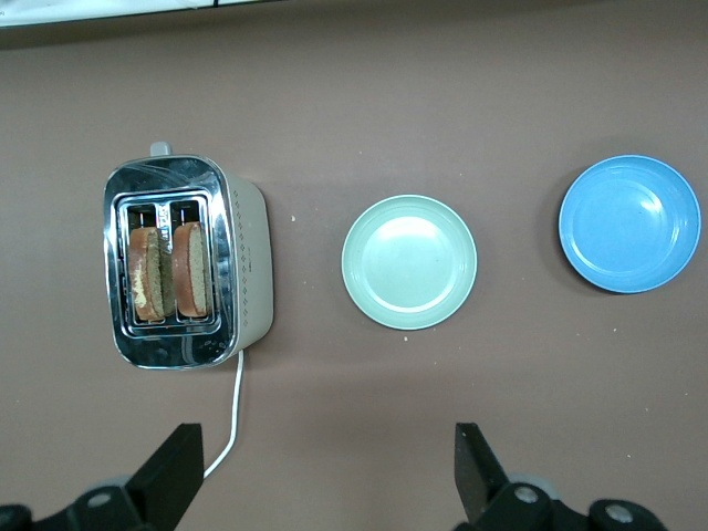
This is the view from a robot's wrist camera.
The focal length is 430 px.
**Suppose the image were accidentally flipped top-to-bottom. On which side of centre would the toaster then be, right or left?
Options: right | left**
left

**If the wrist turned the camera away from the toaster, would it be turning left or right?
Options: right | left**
right

